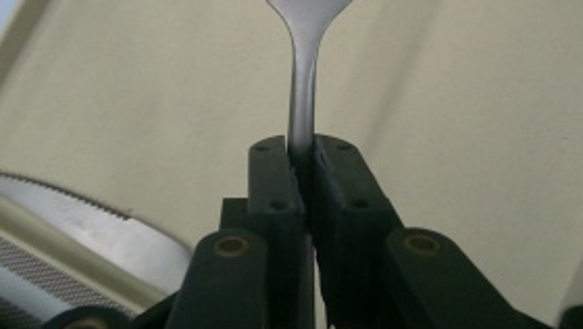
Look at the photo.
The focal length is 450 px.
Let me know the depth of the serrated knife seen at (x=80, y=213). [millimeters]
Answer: 186 millimeters.
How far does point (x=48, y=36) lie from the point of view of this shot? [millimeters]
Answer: 190 millimeters.
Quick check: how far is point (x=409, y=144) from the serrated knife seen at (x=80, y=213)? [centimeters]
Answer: 14.2 centimeters.
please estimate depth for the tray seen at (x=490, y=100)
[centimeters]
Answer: 19.7 centimeters.
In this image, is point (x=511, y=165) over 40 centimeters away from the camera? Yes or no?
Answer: No.
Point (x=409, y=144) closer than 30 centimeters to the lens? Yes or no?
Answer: Yes.
